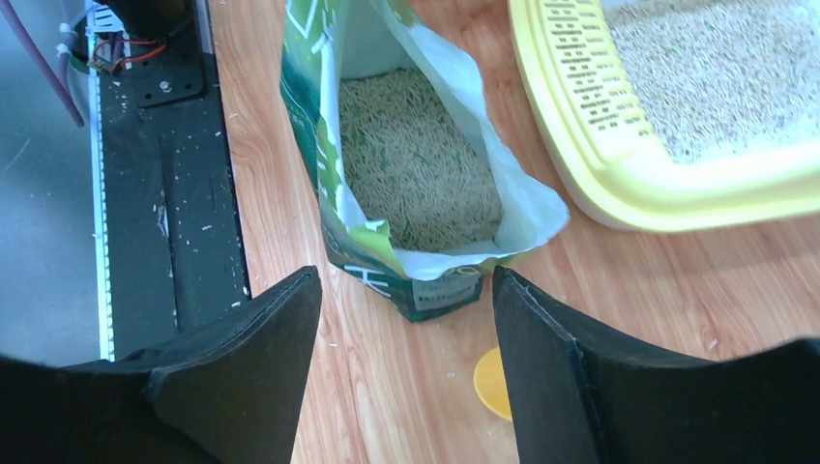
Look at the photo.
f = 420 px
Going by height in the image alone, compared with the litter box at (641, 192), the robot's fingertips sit lower.
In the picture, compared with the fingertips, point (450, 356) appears lower.
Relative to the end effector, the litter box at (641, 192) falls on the right.
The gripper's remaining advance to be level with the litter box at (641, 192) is 11.3 cm.
